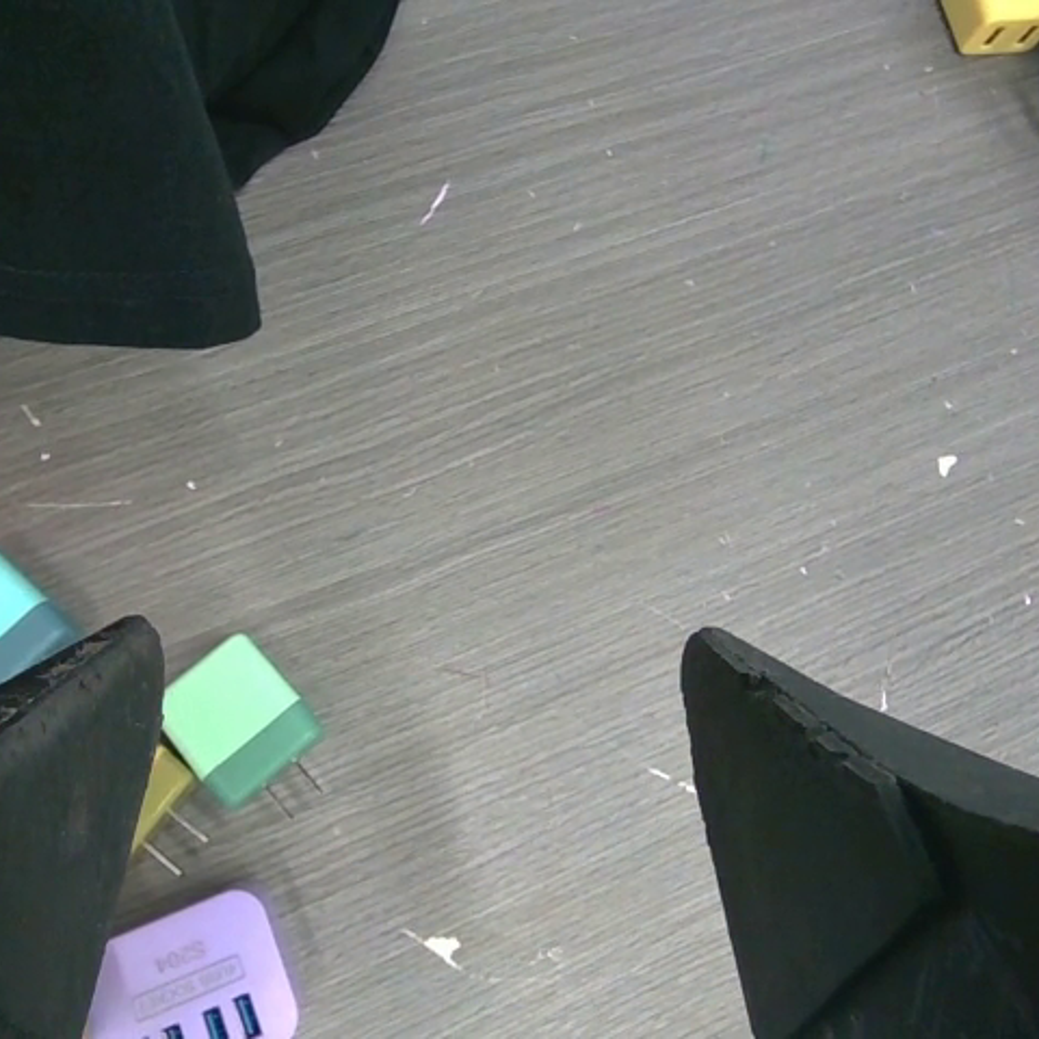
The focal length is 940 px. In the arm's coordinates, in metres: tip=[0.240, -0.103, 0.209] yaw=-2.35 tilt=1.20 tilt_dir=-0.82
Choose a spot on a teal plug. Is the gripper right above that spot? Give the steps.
Teal plug: pixel (241, 726)
Going straight down, the gripper lands at: (373, 750)
Offset right in the image ≈ -0.045 m
Offset up in the image ≈ 0.005 m
Image right, in the arm's axes = (cos(yaw), sin(yaw)) = (cos(-2.35), sin(-2.35)) = (-0.703, -0.711)
Image up, in the arm's axes = (-sin(yaw), cos(yaw)) = (0.711, -0.703)
Move = offset right × image right + offset up × image up = -0.045 × (-0.703, -0.711) + 0.005 × (0.711, -0.703) = (0.035, 0.028) m
Goal = tip + move = (0.240, -0.103) + (0.035, 0.028) = (0.275, -0.075) m
Length of the move = √(0.035² + 0.028²) = 0.045 m
Lined up (within 0.02 m)? 0.045 ≥ 0.02, so no
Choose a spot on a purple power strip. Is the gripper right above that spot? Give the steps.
Purple power strip: pixel (189, 979)
Going straight down, the gripper lands at: (373, 750)
Offset right in the image ≈ -0.056 m
Offset up in the image ≈ -0.070 m
Image right, in the arm's axes = (cos(yaw), sin(yaw)) = (cos(-2.35), sin(-2.35)) = (-0.703, -0.711)
Image up, in the arm's axes = (-sin(yaw), cos(yaw)) = (0.711, -0.703)
Move = offset right × image right + offset up × image up = -0.056 × (-0.703, -0.711) + (-0.070) × (0.711, -0.703) = (-0.010, 0.089) m
Goal = tip + move = (0.240, -0.103) + (-0.010, 0.089) = (0.230, -0.014) m
Length of the move = √((-0.010)² + 0.089²) = 0.090 m
Lined up (within 0.02 m)? 0.090 ≥ 0.02, so no
